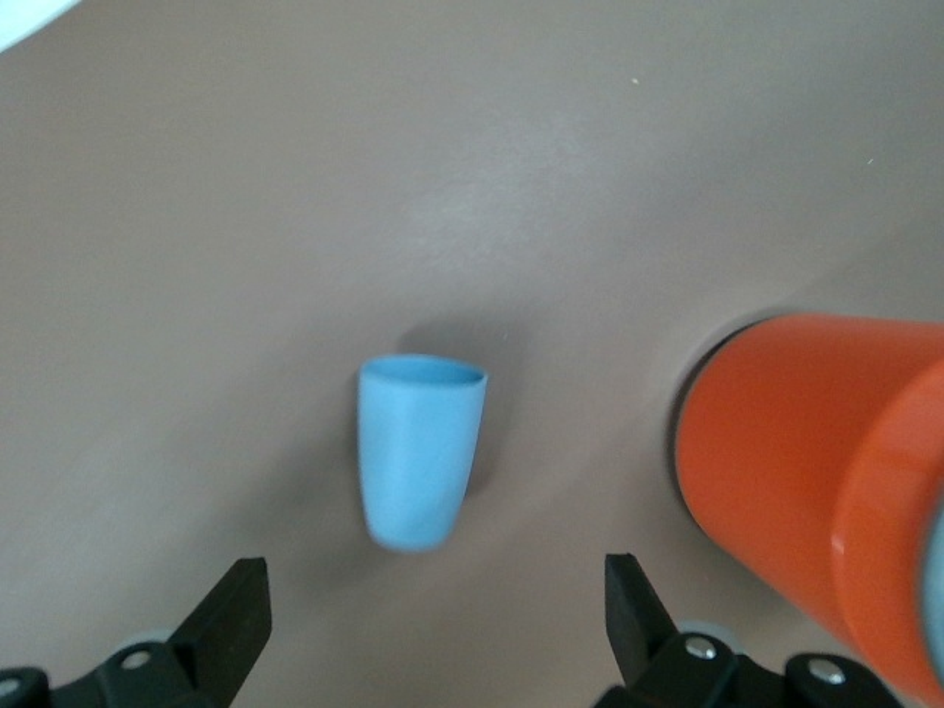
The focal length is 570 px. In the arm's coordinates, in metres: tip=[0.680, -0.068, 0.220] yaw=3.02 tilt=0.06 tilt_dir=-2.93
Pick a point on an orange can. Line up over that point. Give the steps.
Orange can: at (811, 428)
Where the gripper would land: (437, 432)
Offset right in the image ≈ 0.183 m
Offset up in the image ≈ 0.010 m
Image right, in the arm's axes = (cos(yaw), sin(yaw)) = (cos(3.02), sin(3.02)) = (-0.993, 0.121)
Image up, in the arm's axes = (-sin(yaw), cos(yaw)) = (-0.121, -0.993)
Move = offset right × image right + offset up × image up = 0.183 × (-0.993, 0.121) + 0.010 × (-0.121, -0.993) = (-0.183, 0.012) m
Goal = tip + move = (0.680, -0.068) + (-0.183, 0.012) = (0.497, -0.056) m
Length of the move = √((-0.183)² + 0.012²) = 0.183 m
Already lined up (within 0.02 m)? 0.183 ≥ 0.02, so no
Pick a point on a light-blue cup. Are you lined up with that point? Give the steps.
Light-blue cup: at (421, 401)
Where the gripper would land: (437, 432)
Offset right in the image ≈ -0.009 m
Offset up in the image ≈ 0.018 m
Image right, in the arm's axes = (cos(yaw), sin(yaw)) = (cos(3.02), sin(3.02)) = (-0.993, 0.121)
Image up, in the arm's axes = (-sin(yaw), cos(yaw)) = (-0.121, -0.993)
Move = offset right × image right + offset up × image up = -0.009 × (-0.993, 0.121) + 0.018 × (-0.121, -0.993) = (0.007, -0.019) m
Goal = tip + move = (0.680, -0.068) + (0.007, -0.019) = (0.687, -0.087) m
Length of the move = √(0.007² + (-0.019)²) = 0.02025 m
Lined up (within 0.02 m)? 0.02025 ≥ 0.02, so no
